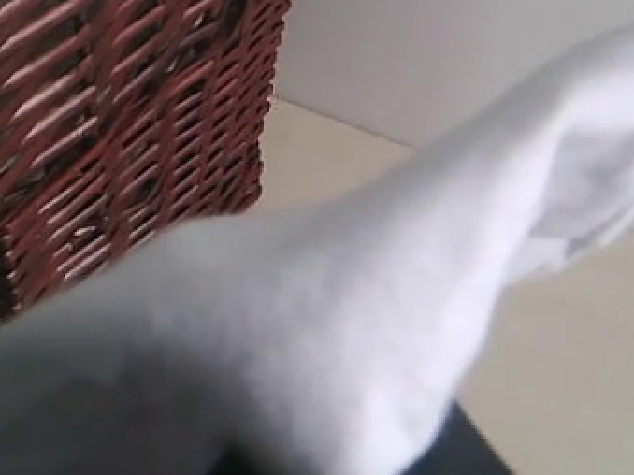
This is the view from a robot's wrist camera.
I need to know: is the white T-shirt seen at (302, 345) nearer the camera than point (610, 460) is? True or false?

true

Give me the range from the camera to point (64, 225). Roughly is fine. Answer in a sentence.

The distance from the camera to point (64, 225) is 402 mm.

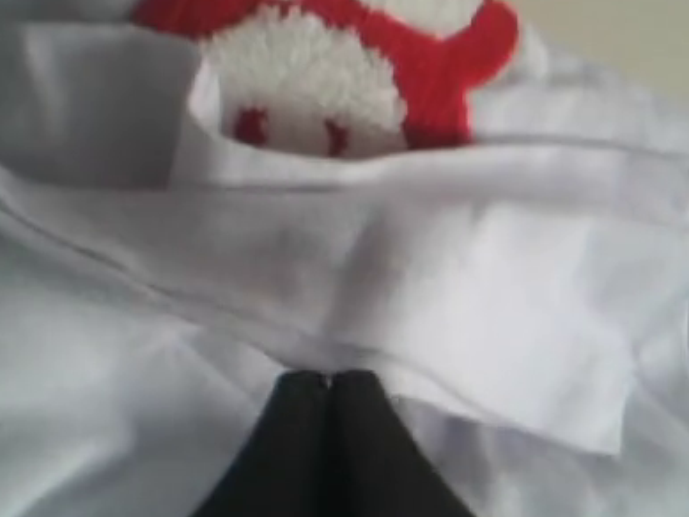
I need to know: is point (294, 408) nearer the camera than point (571, 50) is? True or false?

true

Give me the range from the camera to point (594, 2). Roughly is fine. Answer in a sentence.

The distance from the camera to point (594, 2) is 224 mm.

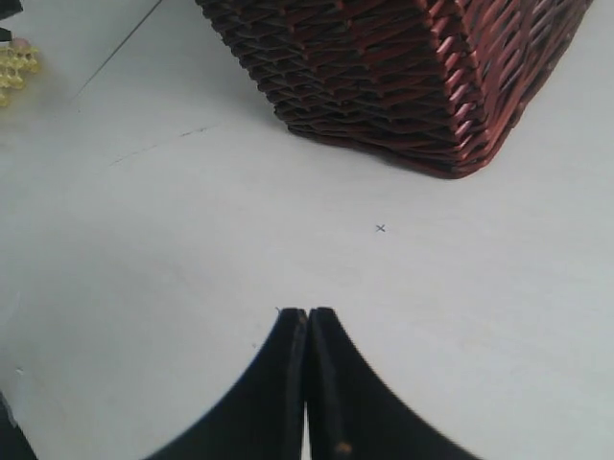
I need to know: is the table seen at (144, 241) nearer the camera than the basket seen at (404, 68) is? True or false?

false

Give me the range from the camera to point (584, 56). Roughly is fine. Answer in a sentence.

The distance from the camera to point (584, 56) is 390 mm.

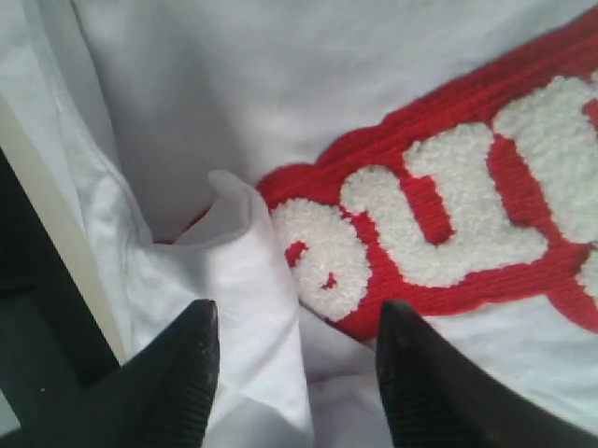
I need to know: is point (484, 156) nearer the camera than point (258, 71) is? True or false?

true

Give me the range from the camera to the lettering seen at (439, 215). Roughly is fine. Answer in a sentence.

The distance from the camera to the lettering seen at (439, 215) is 147 mm.

